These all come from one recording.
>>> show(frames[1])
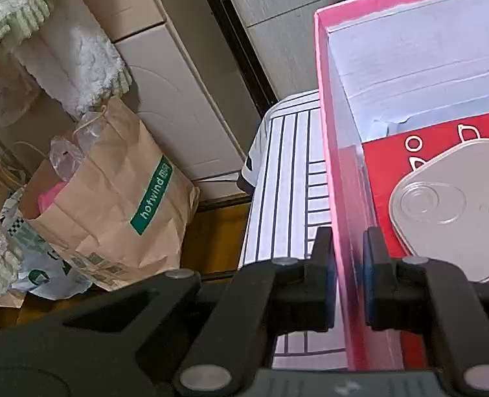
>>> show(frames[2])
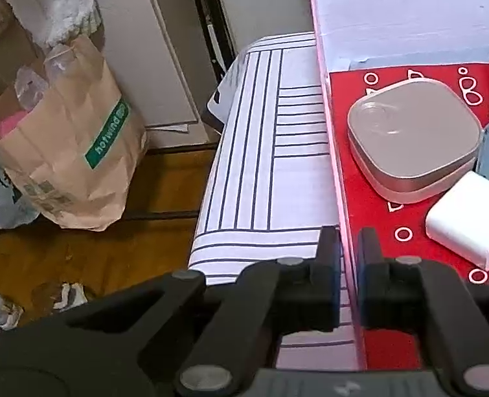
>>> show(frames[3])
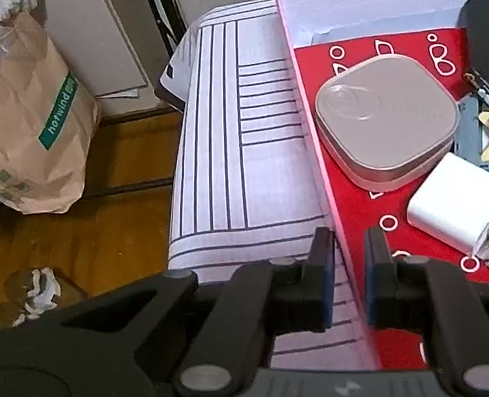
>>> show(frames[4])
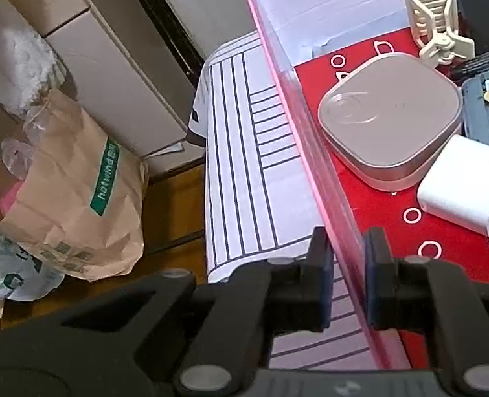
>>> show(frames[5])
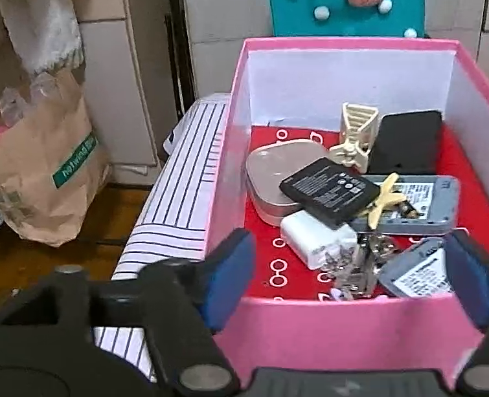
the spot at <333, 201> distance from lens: 34.9 cm
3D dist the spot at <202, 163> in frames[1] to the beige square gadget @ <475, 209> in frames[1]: 107.6 cm
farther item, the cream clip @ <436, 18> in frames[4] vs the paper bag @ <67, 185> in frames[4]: the paper bag
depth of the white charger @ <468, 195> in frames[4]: 21.2 cm
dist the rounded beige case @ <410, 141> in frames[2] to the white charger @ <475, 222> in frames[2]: 6.4 cm
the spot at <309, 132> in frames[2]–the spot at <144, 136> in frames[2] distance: 87.3 cm
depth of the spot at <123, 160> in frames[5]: 140.4 cm
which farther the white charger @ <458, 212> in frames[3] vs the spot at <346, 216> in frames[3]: the spot at <346, 216> in frames[3]
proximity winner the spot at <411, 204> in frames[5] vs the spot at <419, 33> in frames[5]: the spot at <411, 204> in frames[5]
